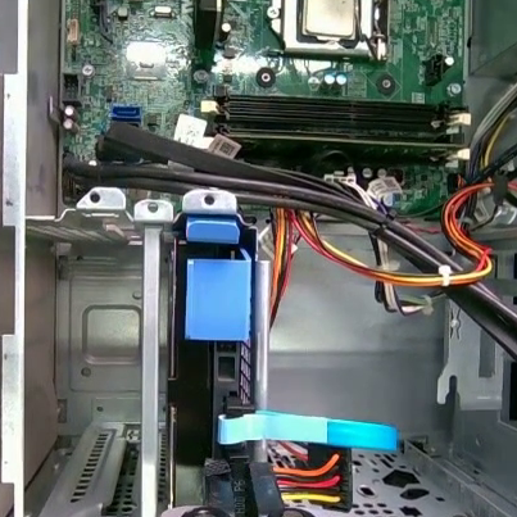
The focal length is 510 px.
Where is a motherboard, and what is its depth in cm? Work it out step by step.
Position in the image: (327, 69)
Edge pixels: (62, 90), (463, 90)
Apparent span = 463 − 62 = 401 px
Physical span ≈ 24.5 cm
Distance from the camera = focal length × physical span ÷ apparent span = 510 × 24.5 ÷ 401 = 31.2 cm
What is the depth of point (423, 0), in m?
0.311
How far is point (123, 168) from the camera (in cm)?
24.3
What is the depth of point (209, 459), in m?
0.169
